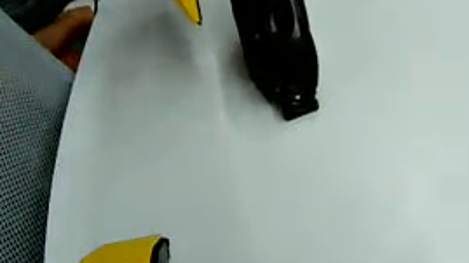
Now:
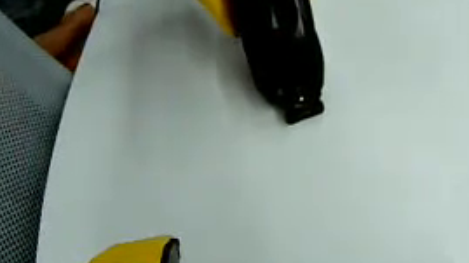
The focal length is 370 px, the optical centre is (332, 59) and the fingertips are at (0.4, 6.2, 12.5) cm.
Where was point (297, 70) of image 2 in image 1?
[292, 69]
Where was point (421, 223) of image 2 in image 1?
[413, 223]
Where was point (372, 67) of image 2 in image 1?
[363, 65]
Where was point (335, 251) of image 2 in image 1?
[331, 246]
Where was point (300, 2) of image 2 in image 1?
[297, 6]
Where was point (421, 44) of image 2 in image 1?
[410, 46]
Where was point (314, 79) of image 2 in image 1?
[309, 79]
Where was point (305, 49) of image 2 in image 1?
[301, 50]
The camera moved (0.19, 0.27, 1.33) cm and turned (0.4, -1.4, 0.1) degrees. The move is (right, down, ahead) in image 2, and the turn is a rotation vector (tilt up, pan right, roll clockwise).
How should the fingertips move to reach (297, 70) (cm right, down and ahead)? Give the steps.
In image 1: (292, 69)
Lens distortion: small
Corrected for the turn = (292, 69) rotated by (-0.4, 1.4, -0.1) degrees = (301, 72)
Disparity in x = 301 - 297 = 4 px, too small to triangulate
Estimated depth ≈ 21.5 cm
Right of the camera = (x - centre x) · depth / focal length = (297 - 332) · 21.5 / 370 = -2.0 cm
Down from the camera = (y - centre y) · depth / focal length = (70 - 59) · 21.5 / 370 = 0.6 cm
Offset = (right, down, depth) - fingertips = (-2.0, 0.6, 21.5) - (0.4, 6.2, 12.5) = (-2.4, -5.6, 9.0) cm
Between the fingers? no
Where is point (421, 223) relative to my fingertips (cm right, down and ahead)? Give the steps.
In image 1: (413, 223)
Lens distortion: too large to triangulate
Estimated depth ≈ 15.7 cm
Right of the camera ≈ 4.1 cm
Down from the camera ≈ 7.7 cm
Offset = (right, down, depth) - fingertips = (4.1, 7.7, 15.7) - (0.4, 6.2, 12.5) = (3.7, 1.5, 3.2) cm
Between the fingers? no
